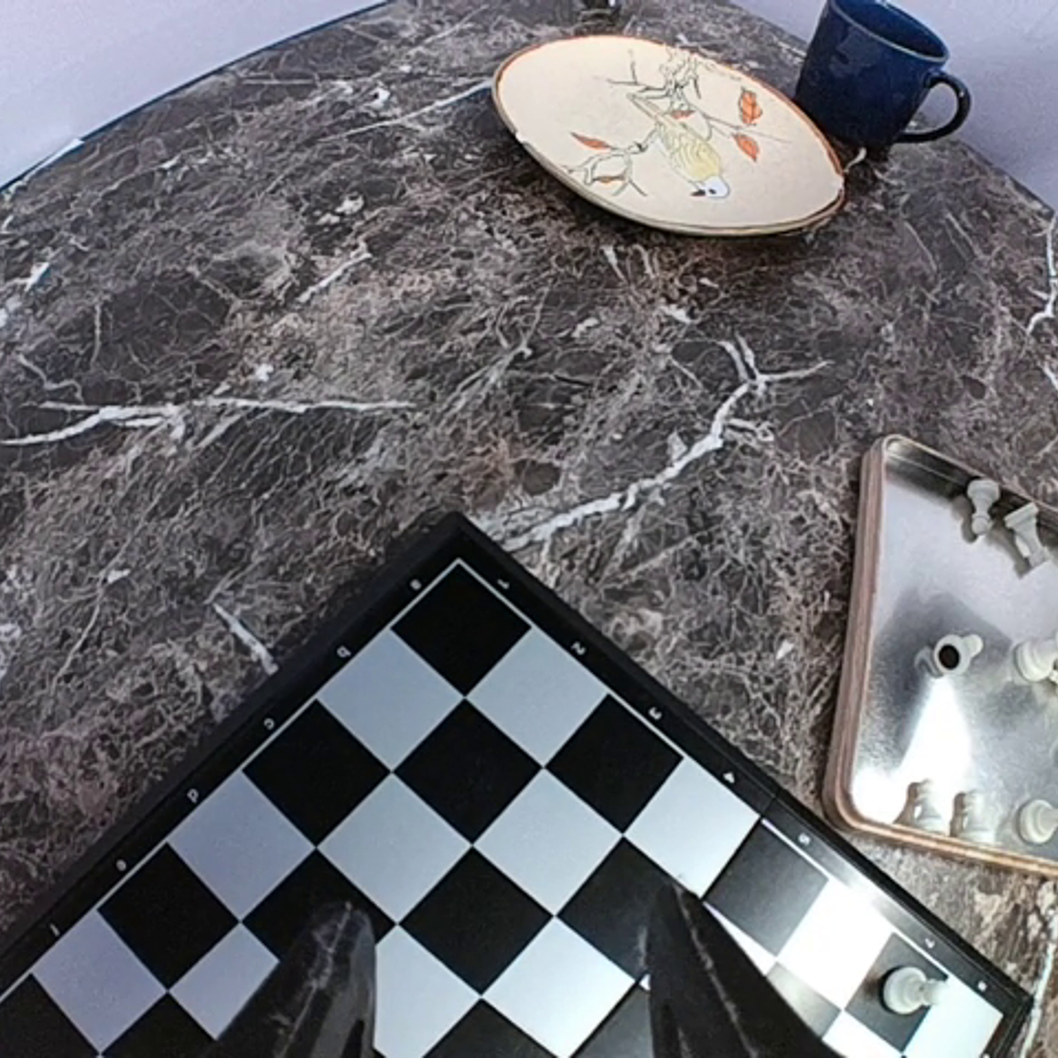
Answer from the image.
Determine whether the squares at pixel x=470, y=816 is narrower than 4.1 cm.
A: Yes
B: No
A
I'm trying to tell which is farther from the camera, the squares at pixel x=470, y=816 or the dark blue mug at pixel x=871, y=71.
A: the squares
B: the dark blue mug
B
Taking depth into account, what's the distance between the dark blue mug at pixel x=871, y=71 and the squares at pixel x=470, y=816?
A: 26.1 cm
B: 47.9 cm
B
